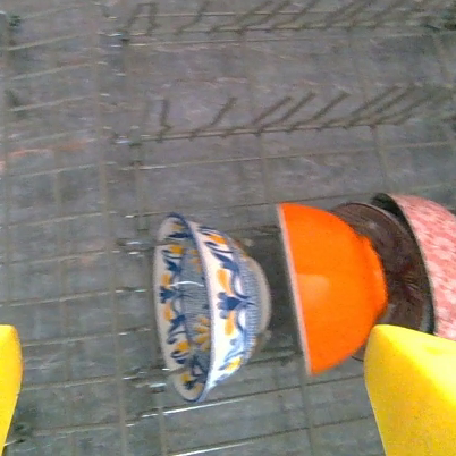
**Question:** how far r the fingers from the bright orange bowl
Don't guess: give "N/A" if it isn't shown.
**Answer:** 18.8 centimeters.

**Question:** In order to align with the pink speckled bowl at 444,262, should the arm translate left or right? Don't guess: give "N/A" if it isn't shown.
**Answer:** Right.

